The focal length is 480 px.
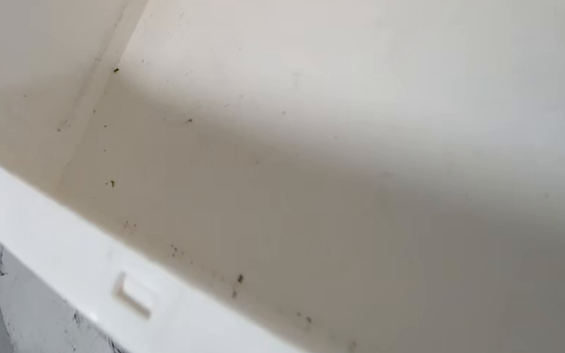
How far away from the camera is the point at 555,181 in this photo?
120 mm

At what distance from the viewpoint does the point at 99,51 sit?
0.645 feet

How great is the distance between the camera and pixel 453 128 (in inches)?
5.19

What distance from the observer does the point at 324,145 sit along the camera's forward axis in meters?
0.147

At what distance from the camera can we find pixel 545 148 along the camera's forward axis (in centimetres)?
12.2

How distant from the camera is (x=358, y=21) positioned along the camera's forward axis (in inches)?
5.93

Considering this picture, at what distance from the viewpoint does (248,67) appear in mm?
169

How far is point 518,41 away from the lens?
0.425 feet

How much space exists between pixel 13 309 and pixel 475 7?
0.416 metres

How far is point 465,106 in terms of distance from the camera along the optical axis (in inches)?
5.18

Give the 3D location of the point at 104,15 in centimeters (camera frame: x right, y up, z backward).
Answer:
(-7.6, 6.5, -19.3)

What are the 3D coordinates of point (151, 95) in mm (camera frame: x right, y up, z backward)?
(-53, 31, -191)

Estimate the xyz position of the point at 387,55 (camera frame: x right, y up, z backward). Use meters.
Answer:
(0.026, 0.031, -0.144)
